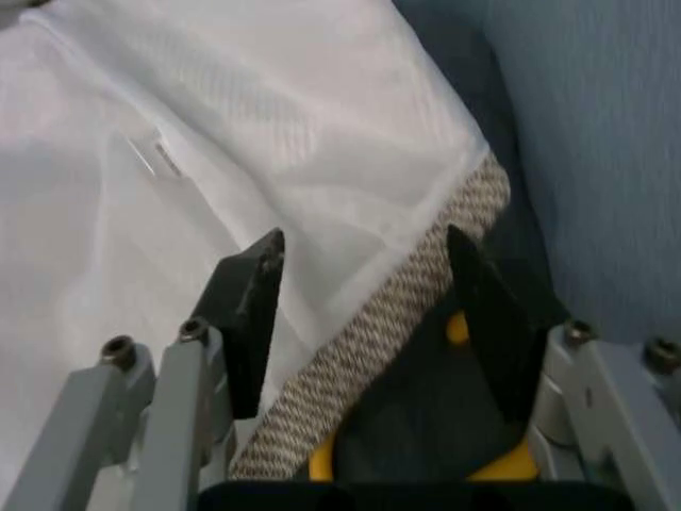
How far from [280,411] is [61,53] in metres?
0.216

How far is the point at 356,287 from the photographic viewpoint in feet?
0.469

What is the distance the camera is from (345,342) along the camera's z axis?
13.9 cm

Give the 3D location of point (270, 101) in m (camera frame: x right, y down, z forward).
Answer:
(-0.034, -0.059, 0.174)

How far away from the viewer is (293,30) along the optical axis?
7.02 inches

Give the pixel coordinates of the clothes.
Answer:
(374, 351)

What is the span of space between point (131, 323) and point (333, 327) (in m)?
0.097

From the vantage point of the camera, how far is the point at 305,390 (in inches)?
5.39

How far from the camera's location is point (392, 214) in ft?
0.490

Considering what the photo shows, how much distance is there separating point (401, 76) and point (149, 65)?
0.138m

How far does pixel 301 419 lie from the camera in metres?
0.136

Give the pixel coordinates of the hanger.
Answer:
[509,464]

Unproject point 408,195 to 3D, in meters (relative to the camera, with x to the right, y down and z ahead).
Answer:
(0.030, -0.020, 0.150)

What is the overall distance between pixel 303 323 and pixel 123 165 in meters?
0.117

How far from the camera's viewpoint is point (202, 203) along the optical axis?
0.166 m

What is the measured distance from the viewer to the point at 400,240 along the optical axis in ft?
0.474

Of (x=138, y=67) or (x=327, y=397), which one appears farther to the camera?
(x=138, y=67)
